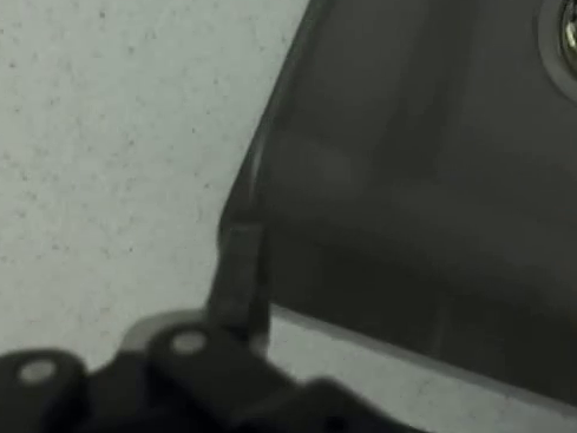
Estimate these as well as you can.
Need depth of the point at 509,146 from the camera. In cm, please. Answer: 52.6 cm
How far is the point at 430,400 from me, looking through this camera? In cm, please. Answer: 41.9 cm
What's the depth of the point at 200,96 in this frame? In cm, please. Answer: 34.9 cm
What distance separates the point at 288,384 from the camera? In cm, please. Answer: 10.6 cm
